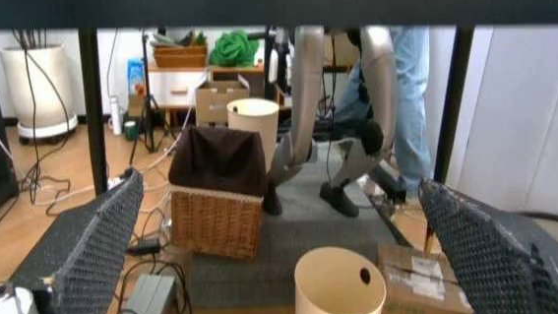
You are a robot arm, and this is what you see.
Question: how long is the wicker basket at 215,221
Measure in centimeters. Roughly is fine. Digits only.
Answer: 30

